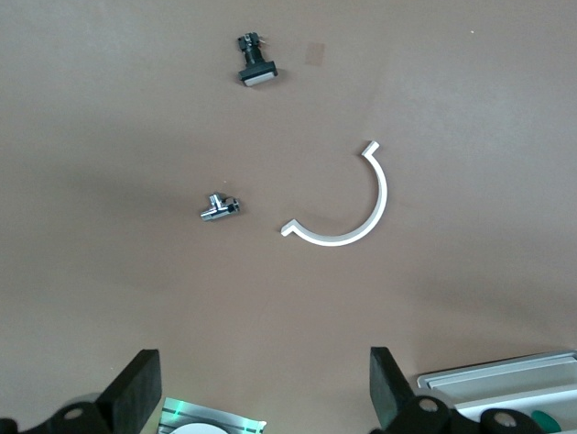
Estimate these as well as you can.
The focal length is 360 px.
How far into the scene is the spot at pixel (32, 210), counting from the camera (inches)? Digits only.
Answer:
22.3
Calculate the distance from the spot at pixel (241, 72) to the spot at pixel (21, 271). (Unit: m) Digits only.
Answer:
0.498
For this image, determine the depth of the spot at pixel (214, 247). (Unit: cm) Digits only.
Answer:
57.5
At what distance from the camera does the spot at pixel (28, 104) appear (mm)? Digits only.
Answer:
524
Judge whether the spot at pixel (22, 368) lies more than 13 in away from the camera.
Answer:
Yes.
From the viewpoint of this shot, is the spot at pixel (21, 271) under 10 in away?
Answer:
No.
